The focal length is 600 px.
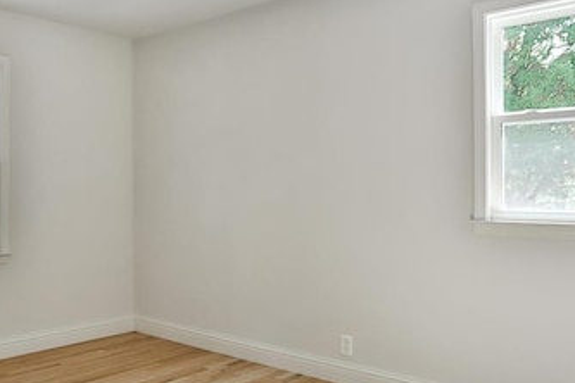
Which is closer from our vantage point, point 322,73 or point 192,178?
point 322,73

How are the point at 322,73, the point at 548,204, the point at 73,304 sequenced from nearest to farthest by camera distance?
1. the point at 548,204
2. the point at 322,73
3. the point at 73,304

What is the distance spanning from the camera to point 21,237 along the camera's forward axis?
4475 mm

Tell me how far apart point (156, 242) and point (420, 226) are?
2.47 meters

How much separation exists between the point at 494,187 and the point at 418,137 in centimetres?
52

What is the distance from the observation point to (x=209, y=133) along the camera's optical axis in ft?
15.8

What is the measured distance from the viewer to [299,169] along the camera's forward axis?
4261 mm

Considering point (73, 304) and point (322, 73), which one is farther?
point (73, 304)

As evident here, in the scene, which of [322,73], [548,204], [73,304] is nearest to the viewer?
[548,204]

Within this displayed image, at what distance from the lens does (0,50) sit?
14.2 ft

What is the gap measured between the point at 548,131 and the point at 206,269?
2700 mm

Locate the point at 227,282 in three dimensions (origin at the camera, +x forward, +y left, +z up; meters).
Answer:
(4.72, 0.49, -0.72)

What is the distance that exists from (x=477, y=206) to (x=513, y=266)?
37cm

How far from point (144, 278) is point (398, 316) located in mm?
2470

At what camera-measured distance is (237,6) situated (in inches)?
175

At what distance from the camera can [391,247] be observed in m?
3.84

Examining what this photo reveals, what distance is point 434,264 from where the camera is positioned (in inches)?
145

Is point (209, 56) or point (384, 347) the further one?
point (209, 56)

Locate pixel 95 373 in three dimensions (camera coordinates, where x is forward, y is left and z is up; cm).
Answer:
(406, 135, -128)

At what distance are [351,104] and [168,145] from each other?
1829mm

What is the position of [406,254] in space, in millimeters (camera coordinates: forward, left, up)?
(3781, -709, -384)

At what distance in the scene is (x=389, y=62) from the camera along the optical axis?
383 cm

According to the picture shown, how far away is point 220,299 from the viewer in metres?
4.77
